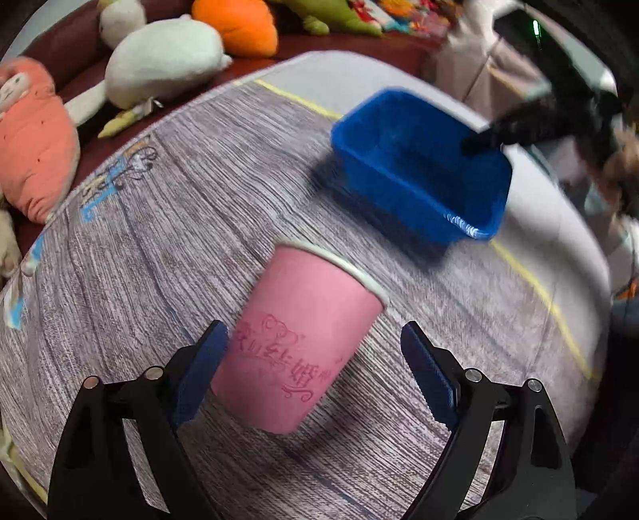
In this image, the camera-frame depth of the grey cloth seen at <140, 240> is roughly 18 cm.
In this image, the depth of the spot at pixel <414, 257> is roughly 18 cm.
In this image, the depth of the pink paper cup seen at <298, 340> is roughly 10 cm.
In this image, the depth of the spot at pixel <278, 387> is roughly 10 cm.
